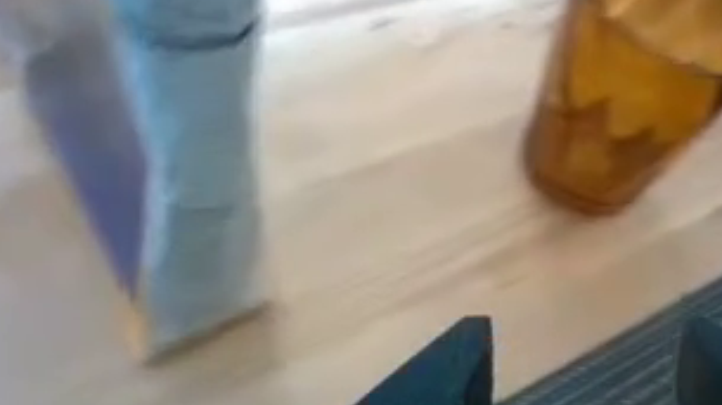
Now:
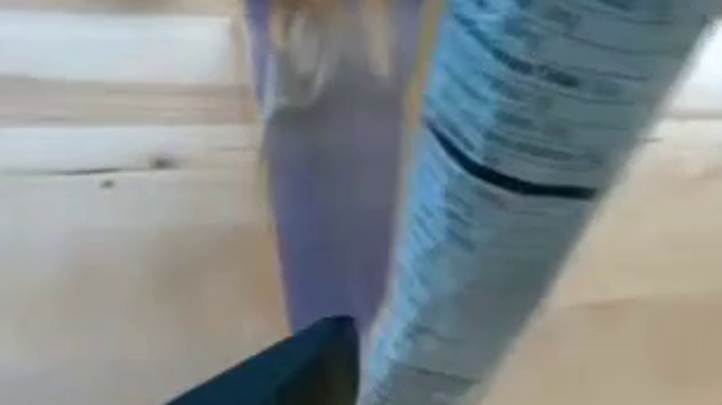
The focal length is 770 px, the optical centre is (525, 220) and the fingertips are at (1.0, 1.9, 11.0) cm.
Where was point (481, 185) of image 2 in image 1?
[162, 53]
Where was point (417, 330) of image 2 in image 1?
[172, 170]
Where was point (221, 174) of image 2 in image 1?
out of view
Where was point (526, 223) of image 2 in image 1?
[202, 68]
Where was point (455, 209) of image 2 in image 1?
[154, 76]
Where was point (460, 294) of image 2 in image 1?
[186, 127]
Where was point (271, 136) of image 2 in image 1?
[29, 88]
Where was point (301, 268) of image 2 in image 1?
[87, 177]
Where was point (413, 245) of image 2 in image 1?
[143, 110]
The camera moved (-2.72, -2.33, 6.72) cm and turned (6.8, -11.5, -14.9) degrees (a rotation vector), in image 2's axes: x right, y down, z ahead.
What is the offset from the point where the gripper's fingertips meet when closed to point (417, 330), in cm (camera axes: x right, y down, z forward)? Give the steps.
In image 1: (172, 170)
Lens distortion: small
Without the rotation = (172, 170) rotated by (-6.8, 11.5, 14.9) degrees = (357, 197)
Parallax in y = 197 − 330 = -133 px
Pixels from centre = 197 − 220 = -23 px
Depth = (focal length × move down − pixels from centre × move ahead) ÷ parallax = (770 × (-2.33) − (-23) × 6.72) ÷ (-133) = (-1794.1 − (-154.56)) ÷ (-133) = -1639.54 ÷ (-133) = 12.3 cm
Right of the camera = (x − centre x) × depth ÷ focal length = (417 − 525) × 12.3 ÷ 770 = -1.7 cm
Down from the camera = (y − centre y) × depth ÷ focal length = (330 − 220) × 12.3 ÷ 770 = 1.8 cm
From the fingertips = (right, down, depth) − fingertips = (-1.7, 1.8, 12.3) − (1.0, 1.9, 11.0) = (-2.7, -0.1, 1.3) cm
Would closing now pinch that exact spot? maybe
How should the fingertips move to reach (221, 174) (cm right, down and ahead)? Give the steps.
In image 1: out of view, so can't triangulate
Depth ≈ 28.3 cm
Right of the camera = (x − centre x) × depth ÷ focal length = (221 − 525) × 28.3 ÷ 770 = -11.2 cm
Down from the camera = (y − centre y) × depth ÷ focal length = (174 − 220) × 28.3 ÷ 770 = -1.7 cm
From the fingertips = (right, down, depth) − fingertips = (-11.2, -1.7, 28.3) − (1.0, 1.9, 11.0) = (-12.2, -3.6, 17.3) cm
Would closing now pinch that exact spot? no
